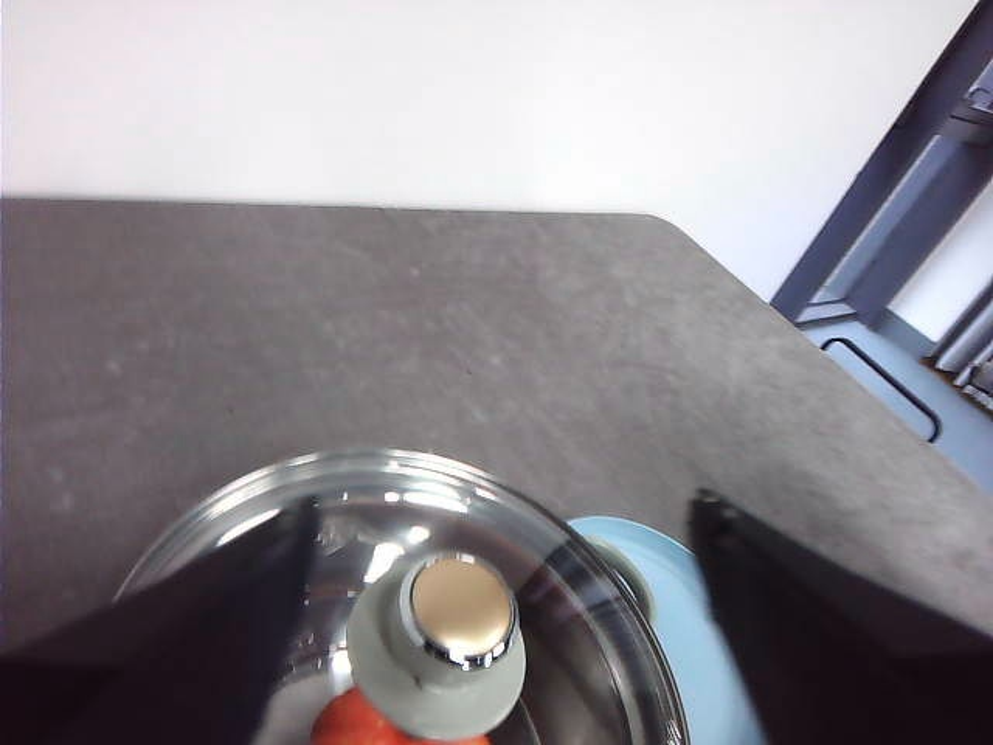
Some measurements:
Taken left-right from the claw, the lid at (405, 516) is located 5.5 cm to the left.
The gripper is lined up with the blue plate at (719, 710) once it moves 14.1 cm to the right and 30.6 cm down.
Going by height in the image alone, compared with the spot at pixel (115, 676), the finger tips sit higher.
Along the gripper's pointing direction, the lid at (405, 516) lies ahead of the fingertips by 21.0 cm.
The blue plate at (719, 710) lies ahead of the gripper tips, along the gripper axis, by 25.1 cm.
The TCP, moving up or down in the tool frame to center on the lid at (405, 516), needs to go 13.1 cm down.
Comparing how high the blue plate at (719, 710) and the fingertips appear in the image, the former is lower.
